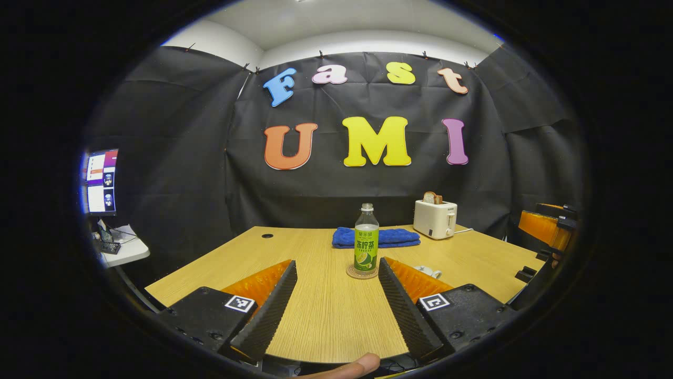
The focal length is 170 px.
what is distance of point (x=272, y=244) to the camera
(in cm) Just the number.
=> 58
Which object, point (x=434, y=270) or point (x=213, y=218), has more distance to the camera?
=> point (x=213, y=218)
Does point (x=428, y=138) appear closer to the camera than point (x=216, y=269) in this picture? Return a boolean.
=> false
